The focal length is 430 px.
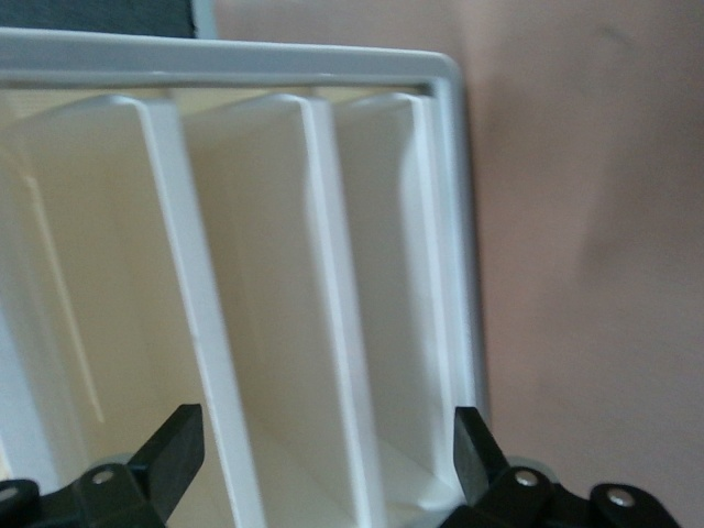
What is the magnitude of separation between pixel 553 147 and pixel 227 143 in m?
0.256

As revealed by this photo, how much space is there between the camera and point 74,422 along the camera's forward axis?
0.182 meters

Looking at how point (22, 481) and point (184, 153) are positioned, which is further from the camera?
point (184, 153)

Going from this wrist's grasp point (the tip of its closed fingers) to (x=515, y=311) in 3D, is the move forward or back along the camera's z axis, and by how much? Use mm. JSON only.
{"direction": "forward", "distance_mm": 69}

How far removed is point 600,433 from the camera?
0.673 ft

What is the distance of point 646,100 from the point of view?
16.2cm

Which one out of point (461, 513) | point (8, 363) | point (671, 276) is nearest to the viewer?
point (461, 513)

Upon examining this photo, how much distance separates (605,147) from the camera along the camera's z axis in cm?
17.8

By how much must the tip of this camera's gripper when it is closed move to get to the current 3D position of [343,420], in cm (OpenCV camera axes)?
(0.4, 1.9, 6.3)

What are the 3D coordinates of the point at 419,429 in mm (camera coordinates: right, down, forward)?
(45, 113, 297)

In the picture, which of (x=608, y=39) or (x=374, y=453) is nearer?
(x=608, y=39)

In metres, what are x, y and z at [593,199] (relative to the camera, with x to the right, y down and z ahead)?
(0.105, -0.030, 0.186)

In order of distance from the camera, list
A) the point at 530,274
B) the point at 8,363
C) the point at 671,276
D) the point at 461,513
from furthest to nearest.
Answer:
1. the point at 530,274
2. the point at 671,276
3. the point at 8,363
4. the point at 461,513

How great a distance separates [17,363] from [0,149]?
0.414ft

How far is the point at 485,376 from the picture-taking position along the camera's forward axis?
0.860ft

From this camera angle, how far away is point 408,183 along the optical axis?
254 millimetres

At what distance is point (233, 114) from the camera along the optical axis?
214 millimetres

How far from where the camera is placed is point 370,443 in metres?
0.225

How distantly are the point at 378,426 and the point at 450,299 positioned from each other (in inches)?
5.79

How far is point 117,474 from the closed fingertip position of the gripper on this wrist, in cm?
7.7

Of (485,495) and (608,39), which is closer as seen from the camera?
(485,495)

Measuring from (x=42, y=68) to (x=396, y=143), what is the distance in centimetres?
17.2

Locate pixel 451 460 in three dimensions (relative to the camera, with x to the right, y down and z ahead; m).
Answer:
(0.062, 0.123, 0.272)

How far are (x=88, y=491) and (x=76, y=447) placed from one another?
0.101 m

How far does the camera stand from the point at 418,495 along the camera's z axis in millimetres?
283

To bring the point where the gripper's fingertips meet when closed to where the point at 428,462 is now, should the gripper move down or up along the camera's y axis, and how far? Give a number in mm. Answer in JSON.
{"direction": "down", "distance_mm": 73}

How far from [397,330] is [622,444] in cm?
14.4
